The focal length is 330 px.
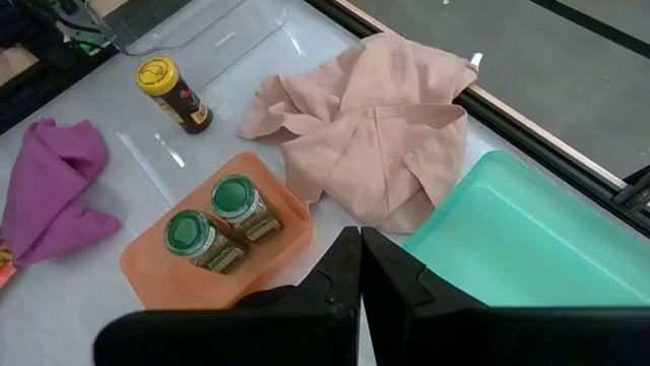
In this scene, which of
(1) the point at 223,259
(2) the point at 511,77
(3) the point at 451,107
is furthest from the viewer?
(2) the point at 511,77

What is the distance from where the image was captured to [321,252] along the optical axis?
1.290ft

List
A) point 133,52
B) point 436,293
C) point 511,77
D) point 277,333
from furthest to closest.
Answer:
point 511,77 > point 133,52 > point 436,293 > point 277,333

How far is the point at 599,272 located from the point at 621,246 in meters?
0.041

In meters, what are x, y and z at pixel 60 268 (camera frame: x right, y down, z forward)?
(-0.355, 0.110, 0.429)

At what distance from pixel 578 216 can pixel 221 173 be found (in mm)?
376

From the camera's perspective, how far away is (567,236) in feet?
1.162

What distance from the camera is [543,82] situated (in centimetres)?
142.5

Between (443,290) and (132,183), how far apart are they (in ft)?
1.652

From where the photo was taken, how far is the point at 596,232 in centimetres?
32.7

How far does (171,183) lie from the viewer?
45.7cm

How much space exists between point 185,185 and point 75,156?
0.540 ft

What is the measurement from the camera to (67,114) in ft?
1.753

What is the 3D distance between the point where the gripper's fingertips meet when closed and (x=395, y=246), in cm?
2.2

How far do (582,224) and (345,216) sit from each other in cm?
24.8

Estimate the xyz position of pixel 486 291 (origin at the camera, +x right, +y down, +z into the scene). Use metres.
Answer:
(0.168, 0.114, 0.353)

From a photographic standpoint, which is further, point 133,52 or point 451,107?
point 133,52

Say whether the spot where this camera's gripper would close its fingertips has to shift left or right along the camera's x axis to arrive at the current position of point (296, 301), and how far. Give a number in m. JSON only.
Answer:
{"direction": "left", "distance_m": 0.017}

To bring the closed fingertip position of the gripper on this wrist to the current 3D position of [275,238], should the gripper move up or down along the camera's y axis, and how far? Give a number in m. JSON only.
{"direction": "down", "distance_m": 0.045}

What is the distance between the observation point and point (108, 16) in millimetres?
590

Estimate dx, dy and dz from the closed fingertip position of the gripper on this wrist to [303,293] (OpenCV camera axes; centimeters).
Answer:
(-1.6, 0.2, -4.6)

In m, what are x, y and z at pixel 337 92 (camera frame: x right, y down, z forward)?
(0.010, -0.129, 0.459)

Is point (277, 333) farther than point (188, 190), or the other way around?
point (188, 190)

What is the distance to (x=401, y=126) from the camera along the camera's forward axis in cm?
43.2

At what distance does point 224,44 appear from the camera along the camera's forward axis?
54.4 centimetres

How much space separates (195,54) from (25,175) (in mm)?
294

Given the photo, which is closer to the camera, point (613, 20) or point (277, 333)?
point (277, 333)
